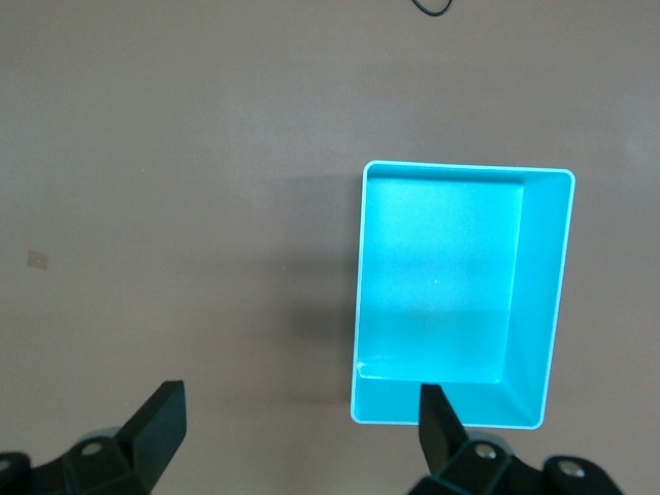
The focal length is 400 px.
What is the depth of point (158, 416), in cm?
12.7
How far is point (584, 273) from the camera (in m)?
0.56
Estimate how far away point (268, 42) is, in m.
0.52
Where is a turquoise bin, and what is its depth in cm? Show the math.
Location: (464, 241)
Opposite edges: (357, 290), (558, 301)
Span in pixels = √((558 - 357)² + (301 - 290)²) = 201 px
True span ≈ 25.3 cm
Depth = focal length · true span / span in pixels = 400 · 25.3 / 201 = 50.3 cm
